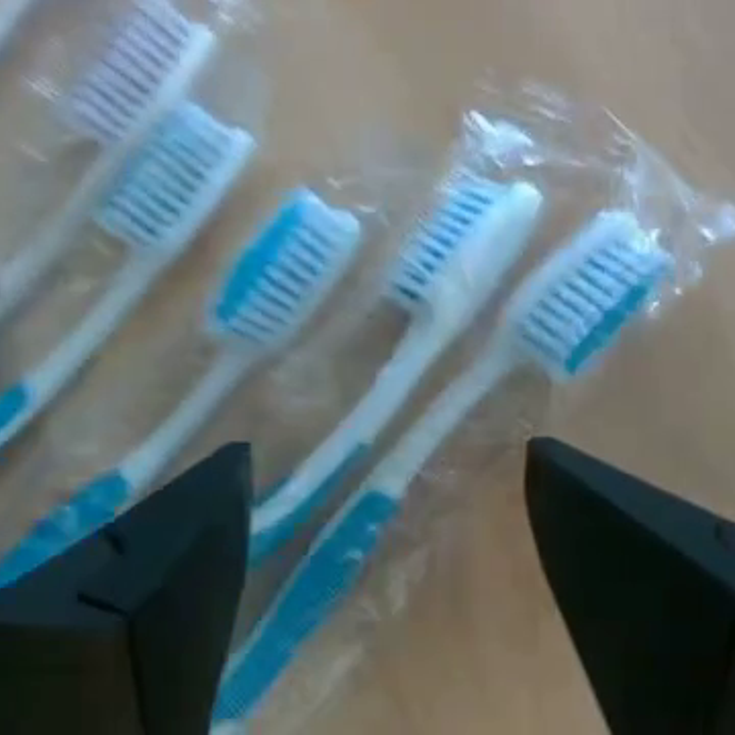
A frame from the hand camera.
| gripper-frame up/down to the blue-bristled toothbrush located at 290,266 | up: 2.9 centimeters |
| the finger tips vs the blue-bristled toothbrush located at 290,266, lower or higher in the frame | lower |
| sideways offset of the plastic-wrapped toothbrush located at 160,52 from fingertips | left: 4.7 centimeters |
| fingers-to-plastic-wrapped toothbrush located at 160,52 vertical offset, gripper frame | up: 6.7 centimeters |
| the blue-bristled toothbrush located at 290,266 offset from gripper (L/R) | left: 2.0 centimeters |
